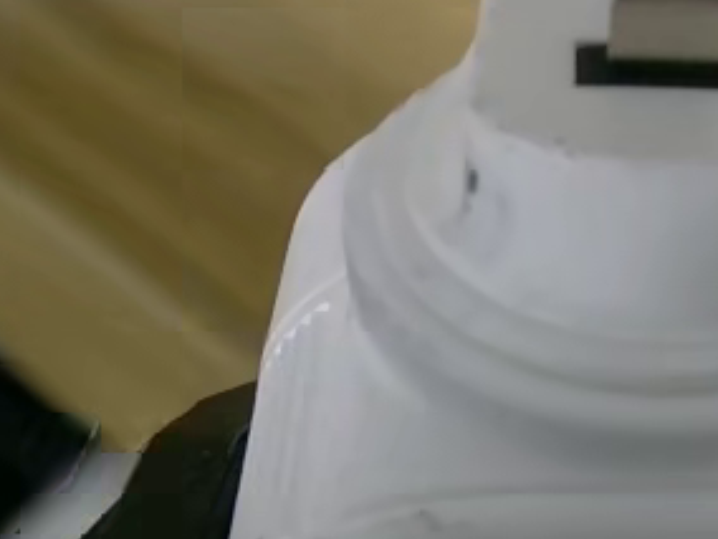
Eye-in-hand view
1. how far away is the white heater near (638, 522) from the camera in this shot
It's 5.5 cm away.
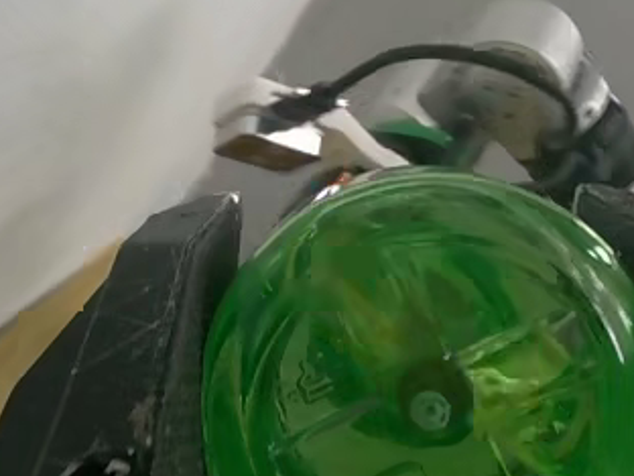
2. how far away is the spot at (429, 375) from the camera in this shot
It's 7.9 cm away.
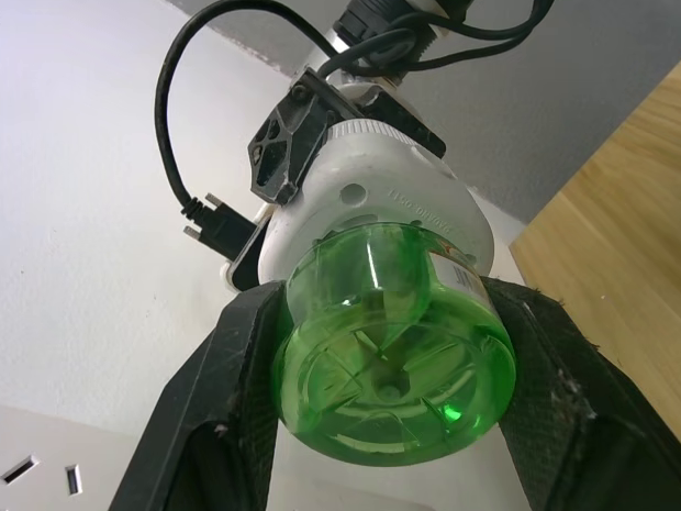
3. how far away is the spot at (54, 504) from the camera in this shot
It's 14.1 cm away.
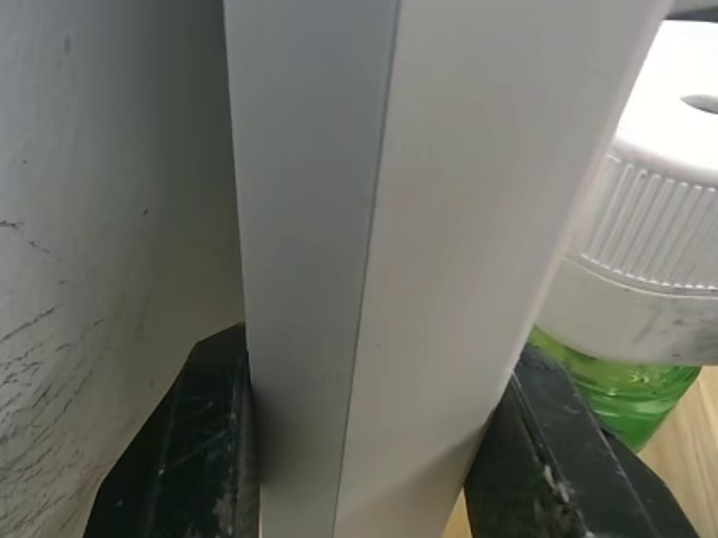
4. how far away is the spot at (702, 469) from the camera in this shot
It's 41.8 cm away.
